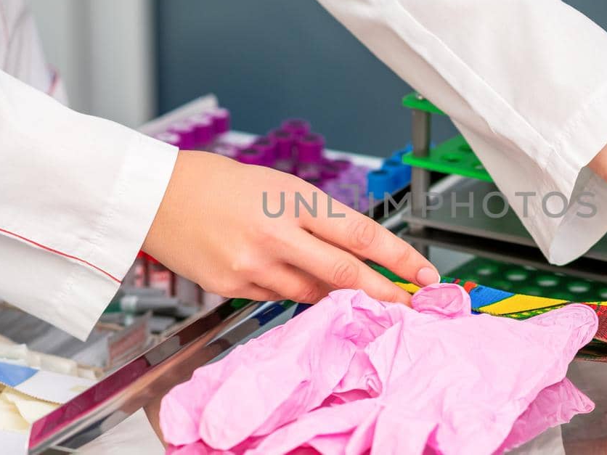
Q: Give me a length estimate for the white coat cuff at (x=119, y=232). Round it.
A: Best guess, 12 centimetres.
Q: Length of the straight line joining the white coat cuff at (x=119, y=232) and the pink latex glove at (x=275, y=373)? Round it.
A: They're about 15 centimetres apart.
